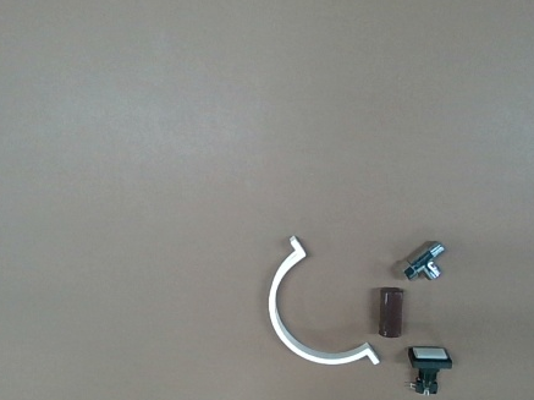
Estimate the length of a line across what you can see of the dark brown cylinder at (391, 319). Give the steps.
Actual size ≈ 6.4 cm
Edge pixels: (391, 288), (391, 337)
Apparent size = 337 - 288 = 49 px
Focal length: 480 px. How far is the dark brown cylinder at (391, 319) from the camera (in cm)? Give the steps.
Distance = focal length × actual size / apparent size = 480 × 6.4 / 49 = 62.7 cm
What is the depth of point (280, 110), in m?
0.590
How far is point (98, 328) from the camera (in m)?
0.665
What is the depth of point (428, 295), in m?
0.622
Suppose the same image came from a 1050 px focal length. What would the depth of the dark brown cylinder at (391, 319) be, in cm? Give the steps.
Distance = focal length × actual size / apparent size = 1050 × 6.4 / 49 = 137.1 cm
